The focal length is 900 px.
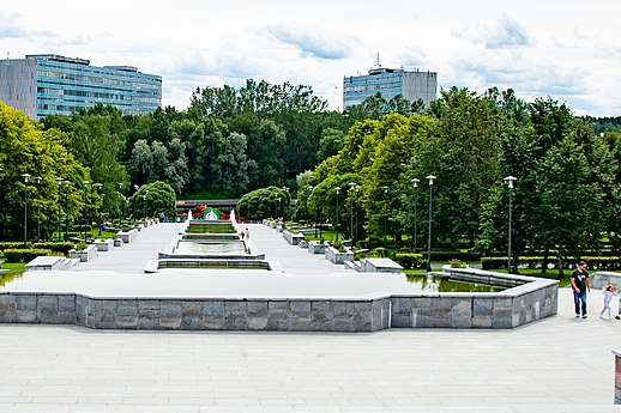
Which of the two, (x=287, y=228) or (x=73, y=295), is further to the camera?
(x=287, y=228)

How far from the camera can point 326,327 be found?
16227mm

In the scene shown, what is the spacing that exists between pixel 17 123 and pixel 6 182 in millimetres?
4738

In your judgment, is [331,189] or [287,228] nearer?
[331,189]

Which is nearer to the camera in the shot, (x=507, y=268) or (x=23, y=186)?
(x=507, y=268)

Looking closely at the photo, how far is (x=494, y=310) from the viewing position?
693 inches

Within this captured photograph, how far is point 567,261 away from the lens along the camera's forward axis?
37.2 m

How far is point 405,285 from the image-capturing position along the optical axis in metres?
19.7

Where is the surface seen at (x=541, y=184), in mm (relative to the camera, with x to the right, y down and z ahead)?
(7999, -749, 32430)

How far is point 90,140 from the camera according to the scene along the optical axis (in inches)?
2651

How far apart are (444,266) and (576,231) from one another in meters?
5.80

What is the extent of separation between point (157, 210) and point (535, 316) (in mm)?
62692

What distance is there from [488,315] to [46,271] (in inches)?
431

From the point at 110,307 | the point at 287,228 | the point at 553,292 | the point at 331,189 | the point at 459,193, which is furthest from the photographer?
the point at 287,228

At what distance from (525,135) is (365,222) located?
45.0 feet

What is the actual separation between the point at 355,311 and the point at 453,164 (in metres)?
22.8

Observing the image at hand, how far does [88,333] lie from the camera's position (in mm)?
15429

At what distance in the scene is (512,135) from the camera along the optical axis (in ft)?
115

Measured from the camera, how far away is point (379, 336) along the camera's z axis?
634 inches

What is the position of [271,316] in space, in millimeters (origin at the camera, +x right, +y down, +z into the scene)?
(-716, 1980, 16096)

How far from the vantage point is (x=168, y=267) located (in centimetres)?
2983

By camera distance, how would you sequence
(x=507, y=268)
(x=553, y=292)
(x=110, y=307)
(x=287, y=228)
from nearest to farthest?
1. (x=110, y=307)
2. (x=553, y=292)
3. (x=507, y=268)
4. (x=287, y=228)

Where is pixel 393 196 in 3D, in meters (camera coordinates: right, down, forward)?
(3.83, -0.44, 42.74)
